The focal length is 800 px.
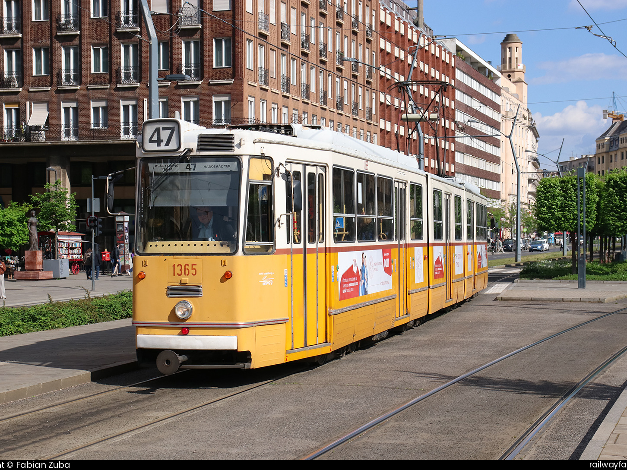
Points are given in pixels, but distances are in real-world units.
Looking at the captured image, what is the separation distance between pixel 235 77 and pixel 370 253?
35.2 m

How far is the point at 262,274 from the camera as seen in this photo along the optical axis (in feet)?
33.0

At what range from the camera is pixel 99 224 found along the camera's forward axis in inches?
1225

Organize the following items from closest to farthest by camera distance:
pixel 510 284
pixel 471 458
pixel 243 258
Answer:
pixel 471 458
pixel 243 258
pixel 510 284

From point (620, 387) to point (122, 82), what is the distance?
139ft

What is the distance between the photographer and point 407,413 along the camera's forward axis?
27.7 feet

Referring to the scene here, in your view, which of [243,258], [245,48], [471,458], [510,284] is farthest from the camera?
[245,48]

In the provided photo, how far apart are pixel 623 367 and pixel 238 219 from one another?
6.21 metres

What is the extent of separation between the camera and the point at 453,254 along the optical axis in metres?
20.3

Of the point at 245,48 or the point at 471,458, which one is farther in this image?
the point at 245,48

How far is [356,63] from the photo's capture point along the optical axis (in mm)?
61572

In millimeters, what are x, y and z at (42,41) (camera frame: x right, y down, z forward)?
(-16707, -11908, 49095)

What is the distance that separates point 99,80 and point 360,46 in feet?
76.0

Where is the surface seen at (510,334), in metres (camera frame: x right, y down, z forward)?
(3.95, 2.00, 16.11)

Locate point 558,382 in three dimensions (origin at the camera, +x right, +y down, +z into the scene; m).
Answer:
(3.19, 1.92, 10.46)

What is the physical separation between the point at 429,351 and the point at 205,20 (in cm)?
3724

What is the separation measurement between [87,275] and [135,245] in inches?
1230

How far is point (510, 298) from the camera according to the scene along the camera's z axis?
25416mm

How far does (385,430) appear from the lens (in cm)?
763

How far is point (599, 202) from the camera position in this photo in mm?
42110

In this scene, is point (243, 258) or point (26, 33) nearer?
point (243, 258)

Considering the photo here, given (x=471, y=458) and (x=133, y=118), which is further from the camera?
(x=133, y=118)

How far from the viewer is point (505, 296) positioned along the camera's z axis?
84.4 feet
